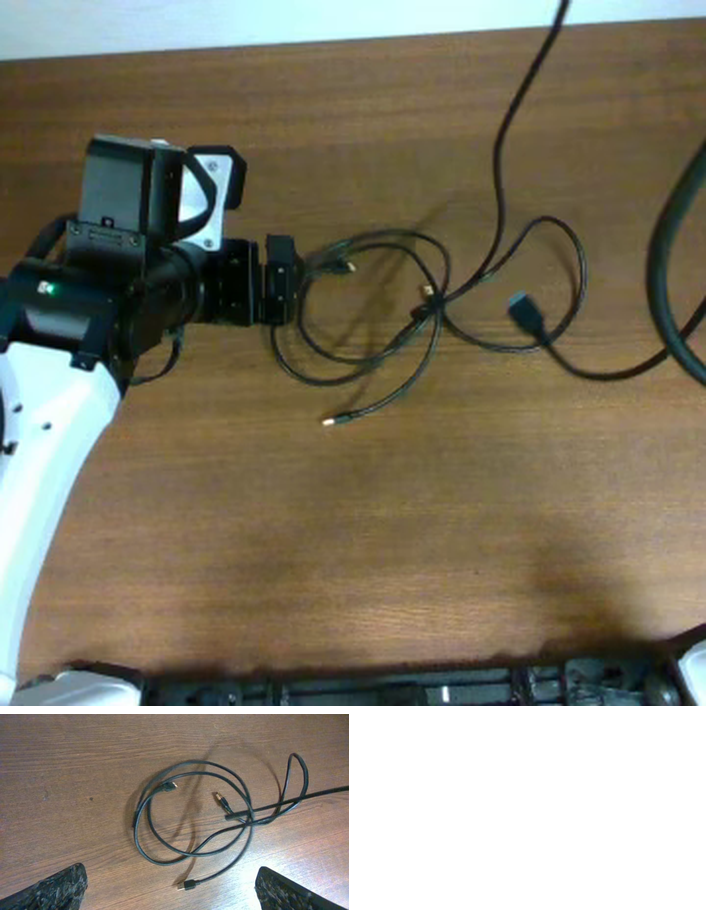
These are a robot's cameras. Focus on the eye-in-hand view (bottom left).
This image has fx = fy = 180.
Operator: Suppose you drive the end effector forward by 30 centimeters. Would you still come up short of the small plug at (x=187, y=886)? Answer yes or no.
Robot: no
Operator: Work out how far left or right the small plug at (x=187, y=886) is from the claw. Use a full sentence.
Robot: The arm's lateral step to align the jaws with the small plug at (x=187, y=886) is 2.2 centimeters right.
